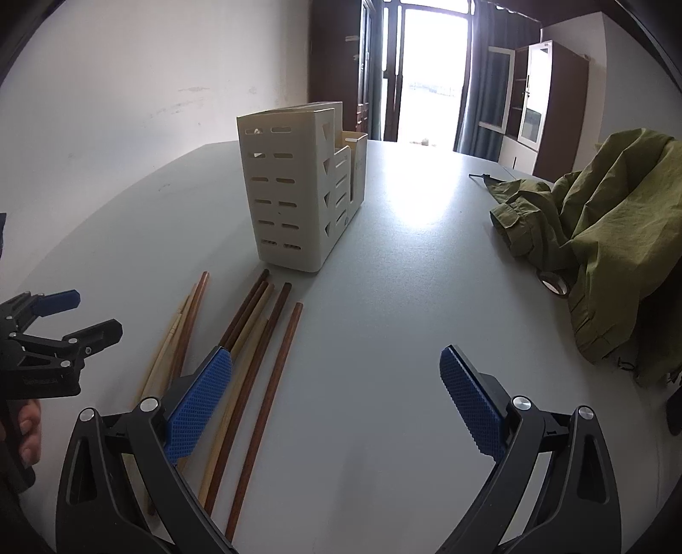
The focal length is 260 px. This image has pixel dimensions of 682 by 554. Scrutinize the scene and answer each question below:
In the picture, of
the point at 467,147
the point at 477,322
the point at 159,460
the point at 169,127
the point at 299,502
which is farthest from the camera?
the point at 467,147

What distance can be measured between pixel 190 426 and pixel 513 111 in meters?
3.09

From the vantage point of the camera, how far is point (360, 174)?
0.35 metres

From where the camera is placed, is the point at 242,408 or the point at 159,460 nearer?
the point at 159,460

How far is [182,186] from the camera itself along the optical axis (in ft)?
1.71

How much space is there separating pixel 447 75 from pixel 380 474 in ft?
11.41

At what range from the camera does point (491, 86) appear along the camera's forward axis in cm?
191.2

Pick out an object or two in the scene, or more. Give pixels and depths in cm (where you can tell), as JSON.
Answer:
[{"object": "chopsticks", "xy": [248, 352], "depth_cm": 20.2}, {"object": "crumpled olive-green garment", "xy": [605, 239]}, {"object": "holder", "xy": [299, 188], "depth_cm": 21.6}]

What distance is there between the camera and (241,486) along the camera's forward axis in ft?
0.40

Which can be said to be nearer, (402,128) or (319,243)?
(319,243)

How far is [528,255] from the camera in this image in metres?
0.30

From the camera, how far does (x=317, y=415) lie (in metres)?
0.17

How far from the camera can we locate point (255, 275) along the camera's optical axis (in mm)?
281

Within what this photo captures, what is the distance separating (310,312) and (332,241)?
0.10 m

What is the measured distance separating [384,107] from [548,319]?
3.20 m

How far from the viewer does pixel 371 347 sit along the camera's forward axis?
8.41 inches

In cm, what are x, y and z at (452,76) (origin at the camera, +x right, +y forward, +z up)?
(130.4, 216.6, 239.4)

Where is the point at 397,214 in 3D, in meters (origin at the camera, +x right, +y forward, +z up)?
(0.088, 0.395, 0.104)
